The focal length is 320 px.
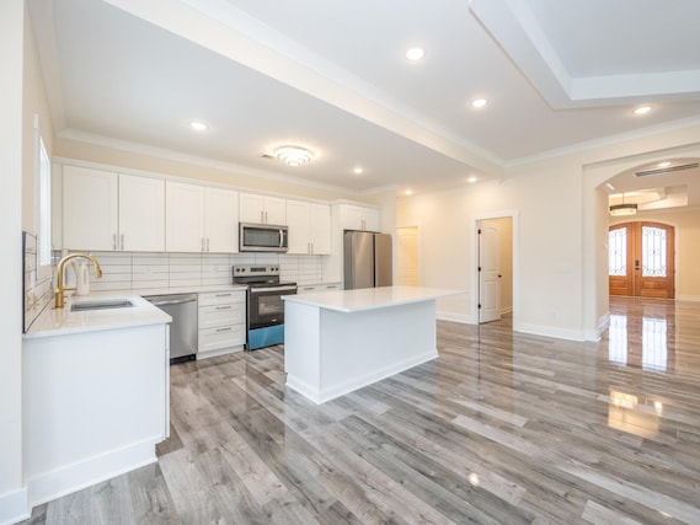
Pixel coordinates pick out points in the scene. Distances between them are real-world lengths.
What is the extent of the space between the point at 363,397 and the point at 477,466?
1.17 metres

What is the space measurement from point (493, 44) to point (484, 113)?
46.5 inches

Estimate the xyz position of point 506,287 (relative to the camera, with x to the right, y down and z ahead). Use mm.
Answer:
(3502, 551, 6943)

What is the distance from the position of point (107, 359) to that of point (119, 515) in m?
0.77

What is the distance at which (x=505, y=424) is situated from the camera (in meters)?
2.30

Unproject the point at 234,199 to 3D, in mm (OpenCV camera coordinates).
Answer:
(-1592, -871, 4532)

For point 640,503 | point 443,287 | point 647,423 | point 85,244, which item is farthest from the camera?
point 443,287

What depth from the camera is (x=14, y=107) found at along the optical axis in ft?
5.18

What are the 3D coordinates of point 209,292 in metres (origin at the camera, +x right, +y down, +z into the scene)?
(-1.73, 0.37, 4.08)

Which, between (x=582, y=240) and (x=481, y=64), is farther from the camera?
(x=582, y=240)

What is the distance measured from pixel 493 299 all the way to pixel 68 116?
6.76 metres

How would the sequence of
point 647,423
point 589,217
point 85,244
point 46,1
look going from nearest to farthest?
1. point 46,1
2. point 647,423
3. point 85,244
4. point 589,217

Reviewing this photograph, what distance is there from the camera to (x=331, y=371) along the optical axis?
2.87m

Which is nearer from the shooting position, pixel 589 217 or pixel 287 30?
pixel 287 30

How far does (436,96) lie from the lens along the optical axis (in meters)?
3.18

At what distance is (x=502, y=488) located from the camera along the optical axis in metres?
1.66

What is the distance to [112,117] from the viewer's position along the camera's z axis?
3.30m

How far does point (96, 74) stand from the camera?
8.34ft

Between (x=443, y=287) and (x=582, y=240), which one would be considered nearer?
(x=582, y=240)

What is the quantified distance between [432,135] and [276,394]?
3362 millimetres

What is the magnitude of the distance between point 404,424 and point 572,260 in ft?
12.8

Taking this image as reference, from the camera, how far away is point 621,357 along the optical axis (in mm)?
3781

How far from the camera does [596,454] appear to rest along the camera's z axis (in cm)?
192
